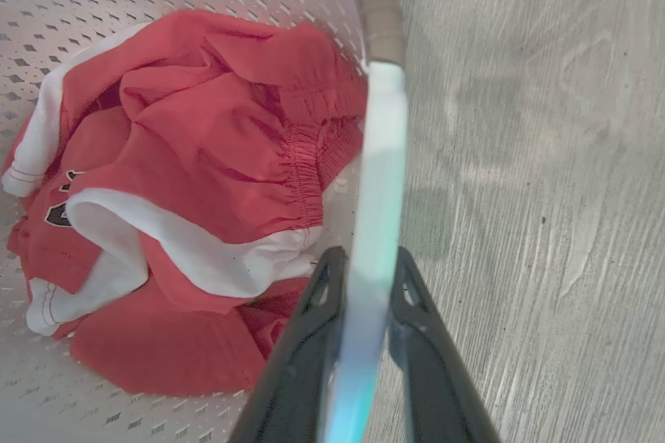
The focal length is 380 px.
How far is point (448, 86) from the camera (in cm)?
24.0
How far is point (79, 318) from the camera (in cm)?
21.8
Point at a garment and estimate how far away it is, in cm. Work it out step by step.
Position in the image: (188, 141)
Opposite edges: (98, 367), (236, 19)
Size in the image = sqrt((236 - 98)**2 + (367 - 19)**2) = 374 px
Real size ~ 20.8 cm
Depth = focal length * real size / size in the image = 380 * 20.8 / 374 = 21.1 cm
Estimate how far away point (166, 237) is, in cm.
17.6
